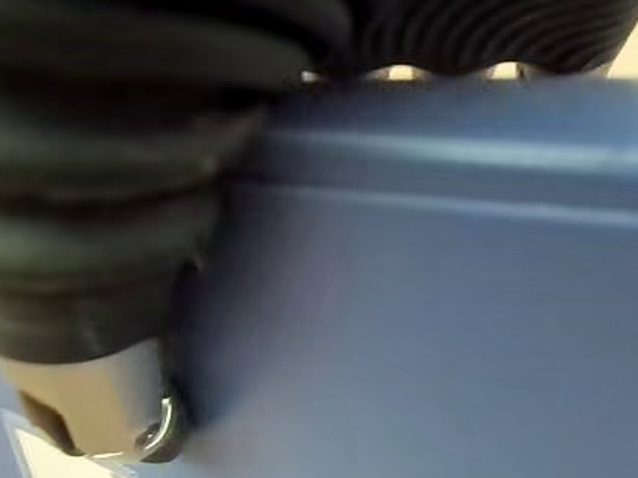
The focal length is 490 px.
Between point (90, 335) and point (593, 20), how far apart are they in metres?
0.093

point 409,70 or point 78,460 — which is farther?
point 78,460

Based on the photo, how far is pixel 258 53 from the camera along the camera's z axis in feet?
0.195

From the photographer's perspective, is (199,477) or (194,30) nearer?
(194,30)

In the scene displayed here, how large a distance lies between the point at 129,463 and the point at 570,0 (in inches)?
4.50

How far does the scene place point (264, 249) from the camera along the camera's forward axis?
0.253 feet

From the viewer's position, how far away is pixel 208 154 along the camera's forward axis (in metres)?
0.063

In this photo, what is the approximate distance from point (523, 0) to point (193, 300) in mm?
70

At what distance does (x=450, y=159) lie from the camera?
0.214ft

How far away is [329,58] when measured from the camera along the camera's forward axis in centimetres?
7.1

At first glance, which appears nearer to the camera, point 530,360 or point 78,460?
point 530,360

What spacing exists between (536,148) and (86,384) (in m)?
0.076

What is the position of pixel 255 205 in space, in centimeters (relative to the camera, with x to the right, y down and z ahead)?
(-0.9, -0.5, 7.3)

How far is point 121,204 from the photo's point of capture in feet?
0.204

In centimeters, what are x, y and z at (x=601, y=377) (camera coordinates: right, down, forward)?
(3.7, 1.8, 6.1)

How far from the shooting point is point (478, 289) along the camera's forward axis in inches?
2.59

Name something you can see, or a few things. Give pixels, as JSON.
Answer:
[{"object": "blue folder", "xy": [530, 382]}]

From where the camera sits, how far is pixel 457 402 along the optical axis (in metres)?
0.071
